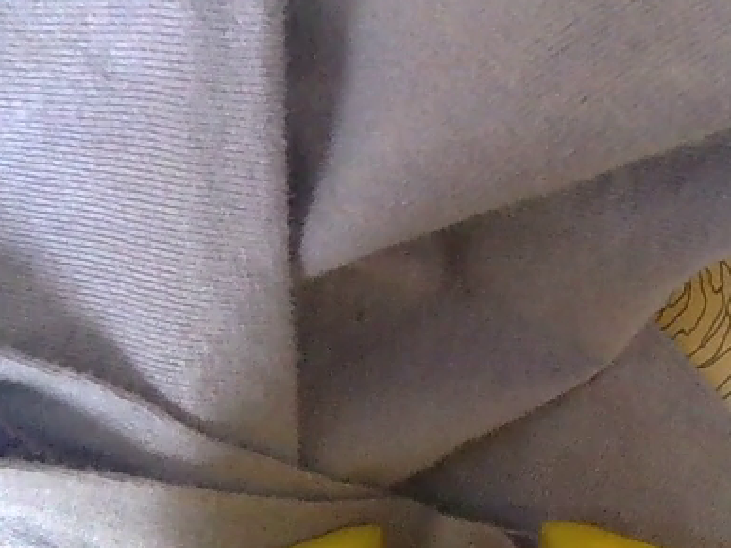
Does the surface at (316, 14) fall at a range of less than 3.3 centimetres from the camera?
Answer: no
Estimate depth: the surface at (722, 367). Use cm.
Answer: 8.7 centimetres
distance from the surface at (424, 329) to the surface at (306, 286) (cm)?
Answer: 1.5 centimetres
